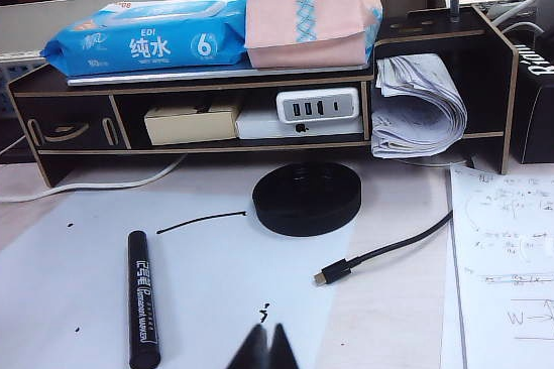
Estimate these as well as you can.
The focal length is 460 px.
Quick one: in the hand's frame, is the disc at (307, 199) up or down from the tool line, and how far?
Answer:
7in down
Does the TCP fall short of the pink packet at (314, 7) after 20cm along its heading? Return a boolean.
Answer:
True
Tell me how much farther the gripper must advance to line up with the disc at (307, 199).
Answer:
11in
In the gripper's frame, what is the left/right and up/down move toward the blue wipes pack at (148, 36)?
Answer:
6in left and 2in down
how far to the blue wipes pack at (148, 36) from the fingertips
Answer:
15in
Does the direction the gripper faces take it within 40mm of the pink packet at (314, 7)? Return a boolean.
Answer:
True
